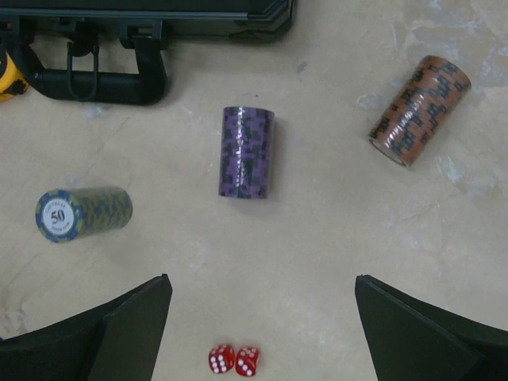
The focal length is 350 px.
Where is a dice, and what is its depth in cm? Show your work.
Location: (223, 355)
Endpoints: (209, 359), (235, 359)
Size in the image = 235 - 209 = 26 px
True size ≈ 2.2 cm
Depth = focal length · true size / size in the image = 350 · 2.2 / 26 = 29.6 cm
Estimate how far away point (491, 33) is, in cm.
25.2
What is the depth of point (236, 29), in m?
0.250
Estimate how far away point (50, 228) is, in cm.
25.1
